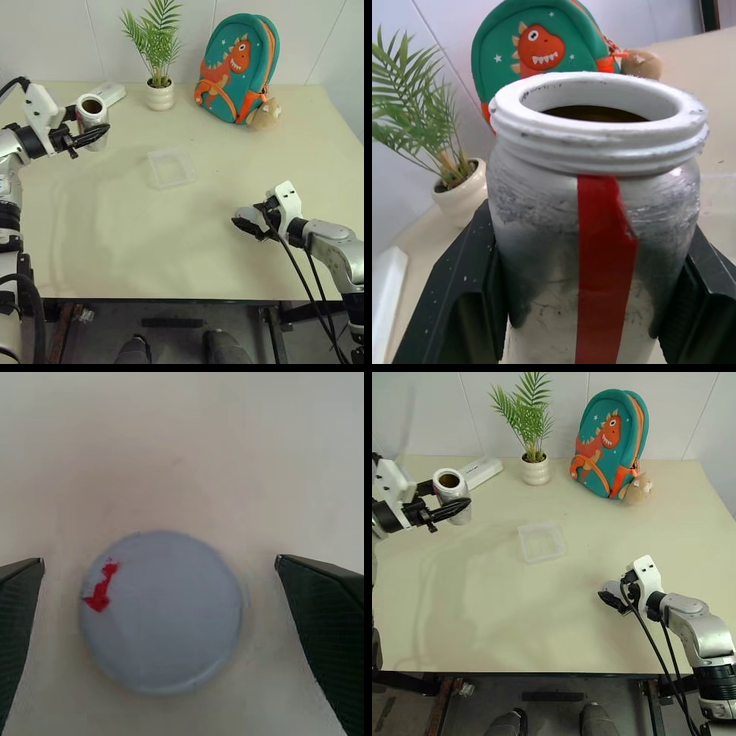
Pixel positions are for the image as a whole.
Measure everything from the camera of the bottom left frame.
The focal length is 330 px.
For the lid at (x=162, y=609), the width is 1.9 inches.
